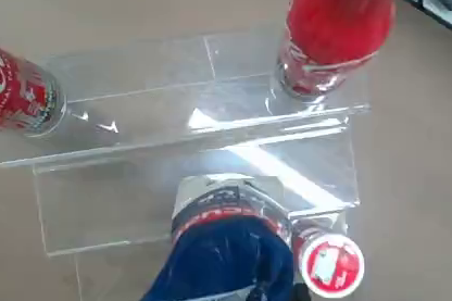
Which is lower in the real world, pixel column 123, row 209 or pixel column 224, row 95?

Pixel column 123, row 209

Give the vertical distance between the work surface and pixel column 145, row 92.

15 cm

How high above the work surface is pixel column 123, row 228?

9 cm

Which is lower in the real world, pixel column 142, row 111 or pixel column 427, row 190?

Pixel column 427, row 190

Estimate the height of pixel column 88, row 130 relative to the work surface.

15 cm

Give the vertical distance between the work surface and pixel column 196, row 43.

15 cm

